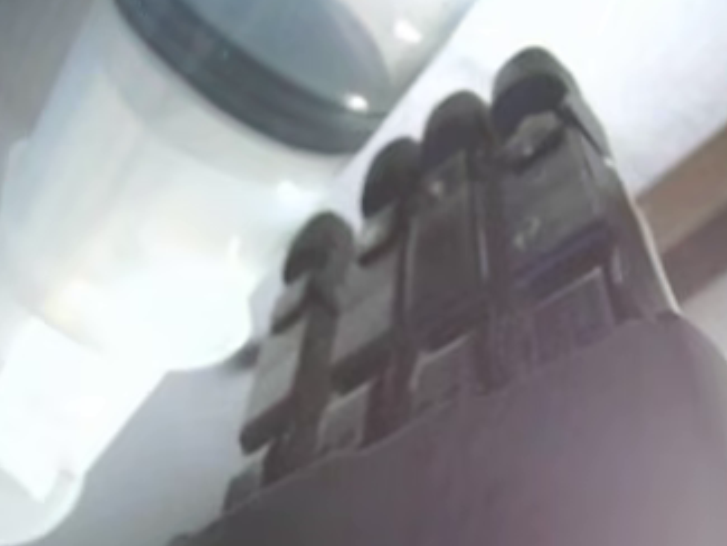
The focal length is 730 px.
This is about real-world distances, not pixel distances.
[INFO] spatial distance the spot at pixel column 16, row 59 to the spot at pixel column 126, row 464: 296 millimeters
[INFO] measured distance the spot at pixel column 667, row 90 to the spot at pixel column 5, row 61: 283 millimeters
[INFO] more remote of the spot at pixel column 16, row 59 and the spot at pixel column 126, row 464: the spot at pixel column 126, row 464
[INFO] distance from camera to the spot at pixel column 667, row 90: 353 millimeters
